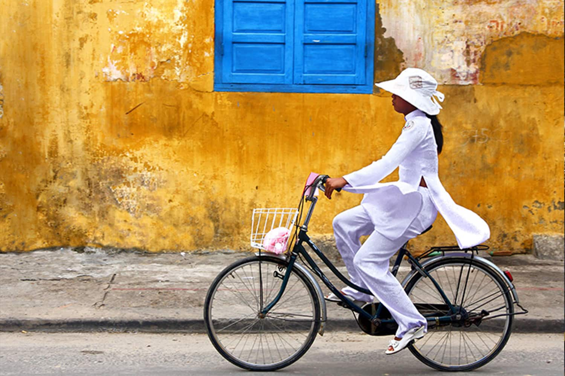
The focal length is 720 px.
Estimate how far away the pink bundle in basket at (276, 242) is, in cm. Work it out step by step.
Edges: (263, 240), (288, 240)
Physical span ≈ 15.9 cm
Apparent span = 288 - 263 = 25 px
Distance from the camera = focal length × physical span / apparent span = 720 × 15.9 / 25 = 457.9 cm
